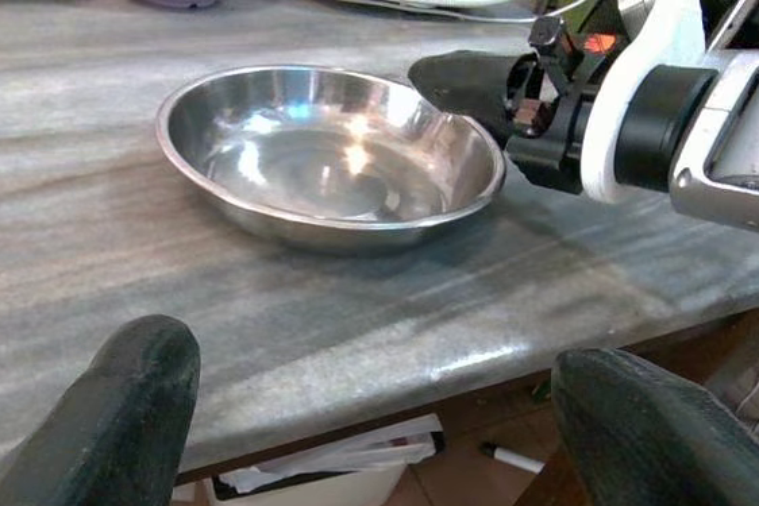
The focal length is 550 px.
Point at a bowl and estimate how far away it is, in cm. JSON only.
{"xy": [323, 150], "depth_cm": 26.1}
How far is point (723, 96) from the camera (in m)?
0.184
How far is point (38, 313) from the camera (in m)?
0.172
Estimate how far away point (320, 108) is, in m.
0.283
